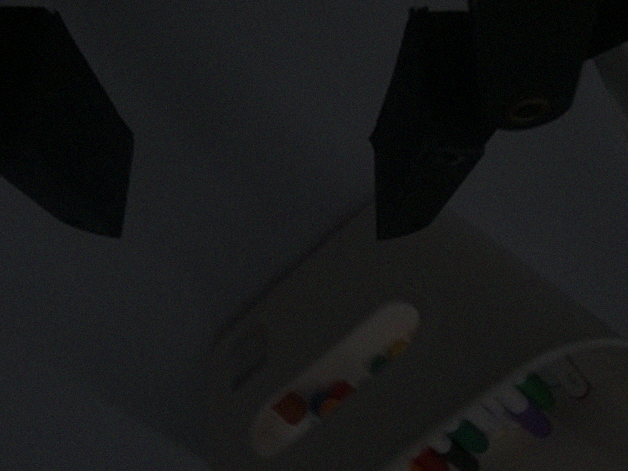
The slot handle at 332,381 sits 12.4 inches from the camera.
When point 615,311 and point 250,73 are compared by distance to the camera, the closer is point 250,73.
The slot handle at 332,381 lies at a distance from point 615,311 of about 8.4 inches.
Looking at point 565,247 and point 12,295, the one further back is point 565,247.
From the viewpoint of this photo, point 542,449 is 14.2 inches away.
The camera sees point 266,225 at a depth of 10.4 inches.
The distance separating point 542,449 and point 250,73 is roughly 13.0 inches.
